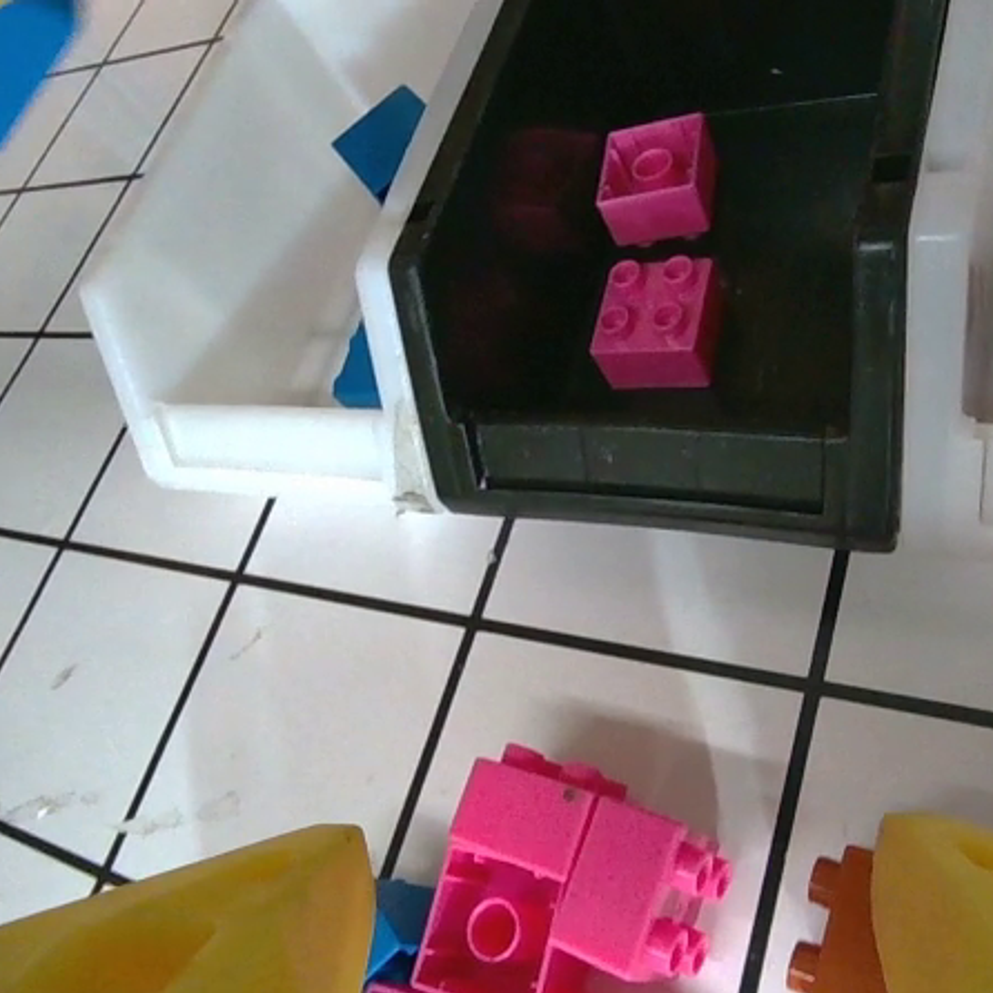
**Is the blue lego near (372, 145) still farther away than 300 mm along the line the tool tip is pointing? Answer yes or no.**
No

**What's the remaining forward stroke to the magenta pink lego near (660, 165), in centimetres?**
Around 23 cm forward.

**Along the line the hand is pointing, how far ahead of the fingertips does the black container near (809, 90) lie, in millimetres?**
Roughly 253 mm.

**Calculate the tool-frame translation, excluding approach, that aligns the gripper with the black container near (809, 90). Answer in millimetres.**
Shift 66 mm right and 78 mm up.

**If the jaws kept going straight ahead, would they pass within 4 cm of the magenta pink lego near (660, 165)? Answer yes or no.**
No

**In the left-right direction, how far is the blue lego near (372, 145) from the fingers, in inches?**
Estimate: 3 in left.

